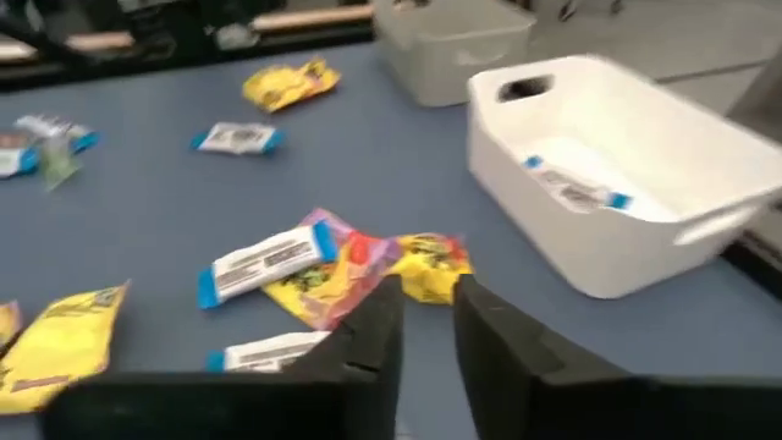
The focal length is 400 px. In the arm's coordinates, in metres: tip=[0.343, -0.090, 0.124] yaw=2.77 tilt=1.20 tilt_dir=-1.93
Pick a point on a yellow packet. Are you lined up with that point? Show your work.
Yellow packet: pixel (430, 267)
Going straight down, the gripper lands: below the image
Error right in the image ≈ 0.008 m
Error up in the image ≈ 0.094 m
Image right, in the arm's axes = (cos(yaw), sin(yaw)) = (cos(2.77), sin(2.77)) = (-0.932, 0.363)
Image up, in the arm's axes = (-sin(yaw), cos(yaw)) = (-0.363, -0.932)
Move = error right × image right + error up × image up = 0.008 × (-0.932, 0.363) + 0.094 × (-0.363, -0.932) = (-0.042, -0.085) m
Target = tip + move = (0.343, -0.090) + (-0.042, -0.085) = (0.301, -0.175) m
Distance to move = √((-0.042)² + (-0.085)²) = 0.095 m
Lined up (within 0.02 m)? 0.095 ≥ 0.02, so no
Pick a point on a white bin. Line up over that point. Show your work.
White bin: pixel (644, 146)
Going straight down, the gripper lands: below the image
Error right in the image ≈ 0.196 m
Error up in the image ≈ 0.219 m
Image right, in the arm's axes = (cos(yaw), sin(yaw)) = (cos(2.77), sin(2.77)) = (-0.932, 0.363)
Image up, in the arm's axes = (-sin(yaw), cos(yaw)) = (-0.363, -0.932)
Move = error right × image right + error up × image up = 0.196 × (-0.932, 0.363) + 0.219 × (-0.363, -0.932) = (-0.262, -0.133) m
Target = tip + move = (0.343, -0.090) + (-0.262, -0.133) = (0.081, -0.223) m
Distance to move = √((-0.262)² + (-0.133)²) = 0.294 m
Already lined up (within 0.02 m)? 0.294 ≥ 0.02, so no
